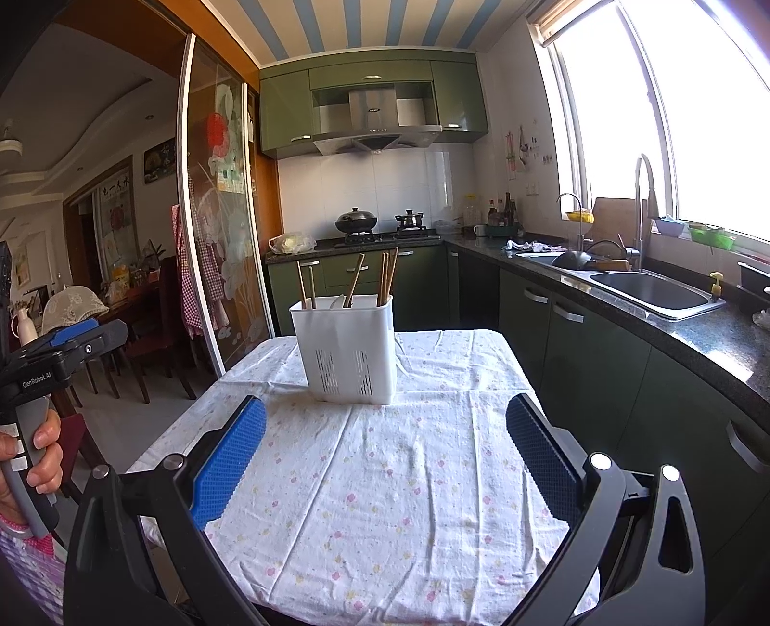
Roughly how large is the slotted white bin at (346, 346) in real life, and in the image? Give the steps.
Real span ≈ 14.2 cm
Opposite edges: (300, 353), (394, 348)
Span in pixels = √((394 - 300)² + (353 - 348)²) = 94 px
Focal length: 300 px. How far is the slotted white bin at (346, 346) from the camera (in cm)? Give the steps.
Distance from the camera = focal length · real span / span in pixels = 300 · 14.2 / 94 = 45.3 cm
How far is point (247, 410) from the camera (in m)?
0.092
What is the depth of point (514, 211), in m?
1.844
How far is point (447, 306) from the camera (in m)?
2.164
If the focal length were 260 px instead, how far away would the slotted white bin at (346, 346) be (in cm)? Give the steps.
Distance from the camera = focal length · real span / span in pixels = 260 · 14.2 / 94 = 39.3 cm
